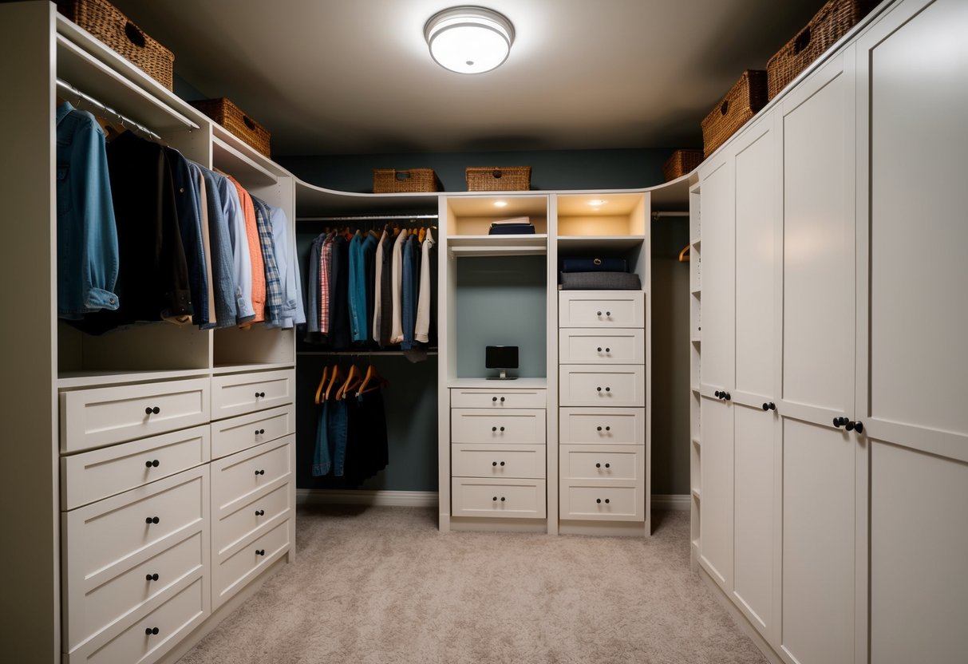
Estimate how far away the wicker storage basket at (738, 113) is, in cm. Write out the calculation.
Opposite edges: (766, 74), (703, 149)
Real size ≈ 41.8 cm
Size in pixels = √((766 − 703)² + (149 − 74)²) = 98 px
Focal length ≈ 490 px
Depth = focal length × real size ÷ size in pixels = 490 × 41.8 ÷ 98 = 209.0 cm
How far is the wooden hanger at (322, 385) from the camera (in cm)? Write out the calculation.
Opposite edges: (325, 366), (317, 404)
Real size ≈ 24.8 cm
Size in pixels = √((325 − 317)² + (404 − 366)²) = 39 px
Depth = focal length × real size ÷ size in pixels = 490 × 24.8 ÷ 39 = 311.6 cm
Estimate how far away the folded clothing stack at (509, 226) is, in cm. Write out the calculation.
Opposite edges: (489, 227), (534, 226)
Real size ≈ 29.4 cm
Size in pixels = √((534 − 489)² + (227 − 226)²) = 45 px
Depth = focal length × real size ÷ size in pixels = 490 × 29.4 ÷ 45 = 320.1 cm
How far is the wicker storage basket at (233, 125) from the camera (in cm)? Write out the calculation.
Opposite edges: (192, 101), (270, 157)
Real size ≈ 43.6 cm
Size in pixels = √((270 − 192)² + (157 − 101)²) = 96 px
Depth = focal length × real size ÷ size in pixels = 490 × 43.6 ÷ 96 = 222.5 cm
